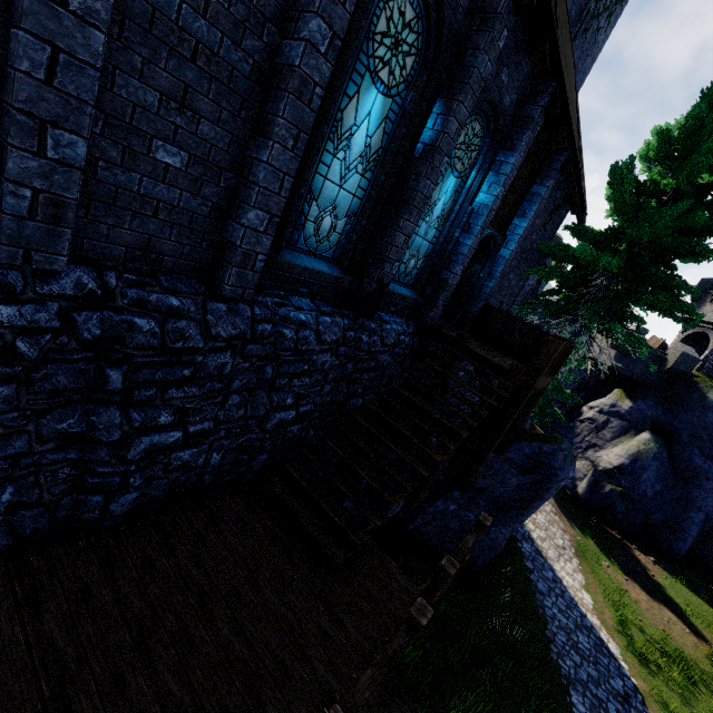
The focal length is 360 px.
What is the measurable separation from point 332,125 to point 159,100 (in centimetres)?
227

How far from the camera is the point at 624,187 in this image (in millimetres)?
11102

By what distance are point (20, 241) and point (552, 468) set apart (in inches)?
512

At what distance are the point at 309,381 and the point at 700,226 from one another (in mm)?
12123

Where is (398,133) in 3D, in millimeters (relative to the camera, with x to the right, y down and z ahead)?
(667, -3568, 5695)

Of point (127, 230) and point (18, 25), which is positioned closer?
point (18, 25)

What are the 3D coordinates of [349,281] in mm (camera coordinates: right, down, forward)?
(-131, -1364, 6465)

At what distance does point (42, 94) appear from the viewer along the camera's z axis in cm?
252

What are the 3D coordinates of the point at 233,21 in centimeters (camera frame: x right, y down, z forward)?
(-119, -323, 344)

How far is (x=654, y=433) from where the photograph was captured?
2330cm

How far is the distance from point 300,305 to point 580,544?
20.6m

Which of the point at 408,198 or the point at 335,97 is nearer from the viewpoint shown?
the point at 335,97

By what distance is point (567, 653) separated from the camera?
12.1m

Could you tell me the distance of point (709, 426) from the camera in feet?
75.2

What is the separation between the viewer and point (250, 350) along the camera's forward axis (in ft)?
16.3

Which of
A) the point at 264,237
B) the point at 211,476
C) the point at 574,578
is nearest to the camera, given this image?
the point at 264,237

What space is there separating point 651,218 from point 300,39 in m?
11.4

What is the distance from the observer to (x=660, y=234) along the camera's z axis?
10.5m

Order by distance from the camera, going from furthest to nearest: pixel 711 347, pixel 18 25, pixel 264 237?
pixel 711 347 > pixel 264 237 > pixel 18 25

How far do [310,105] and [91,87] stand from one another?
6.89 feet

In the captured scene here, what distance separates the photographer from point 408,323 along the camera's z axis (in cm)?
905

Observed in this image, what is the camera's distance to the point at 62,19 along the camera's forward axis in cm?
241

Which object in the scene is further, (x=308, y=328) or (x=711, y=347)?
(x=711, y=347)
